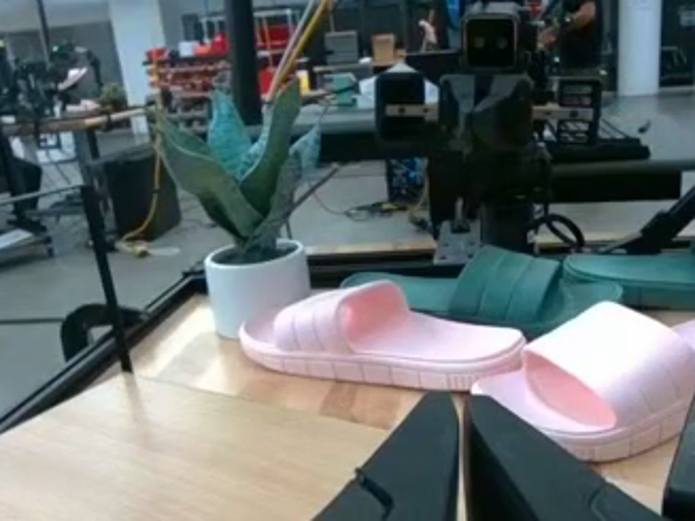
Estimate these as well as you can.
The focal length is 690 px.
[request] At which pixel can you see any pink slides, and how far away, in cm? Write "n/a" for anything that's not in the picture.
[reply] (387, 330), 58.7 cm
